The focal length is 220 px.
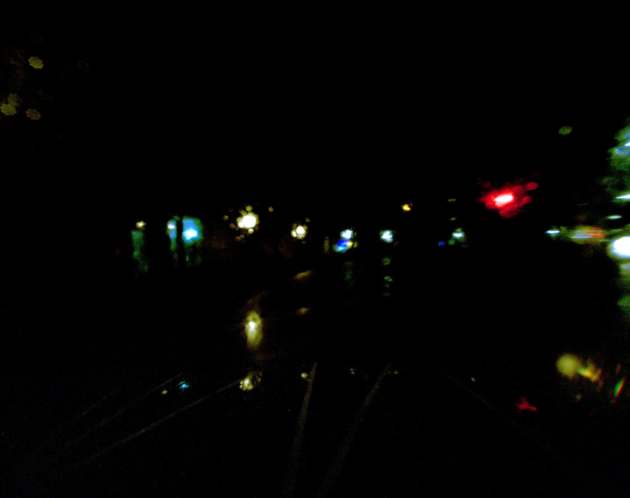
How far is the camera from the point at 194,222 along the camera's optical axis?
1416 centimetres

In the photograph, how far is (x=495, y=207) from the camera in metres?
5.63

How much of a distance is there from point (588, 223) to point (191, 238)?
2902 inches

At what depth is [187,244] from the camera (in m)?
13.0

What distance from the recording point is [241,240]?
726 inches

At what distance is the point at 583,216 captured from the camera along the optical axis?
1832 inches

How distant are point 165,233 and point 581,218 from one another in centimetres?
7116

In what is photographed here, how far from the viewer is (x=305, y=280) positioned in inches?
490

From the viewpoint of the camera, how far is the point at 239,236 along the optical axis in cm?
1836

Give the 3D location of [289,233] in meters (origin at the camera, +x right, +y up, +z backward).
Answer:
(-3.20, 2.18, -26.26)

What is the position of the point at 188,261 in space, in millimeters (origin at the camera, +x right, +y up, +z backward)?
(-8031, -636, -13907)

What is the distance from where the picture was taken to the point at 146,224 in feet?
34.2

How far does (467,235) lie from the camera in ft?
142

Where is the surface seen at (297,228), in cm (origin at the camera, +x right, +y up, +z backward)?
(-229, 280, -2736)

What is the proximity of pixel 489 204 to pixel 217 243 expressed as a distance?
15.7m
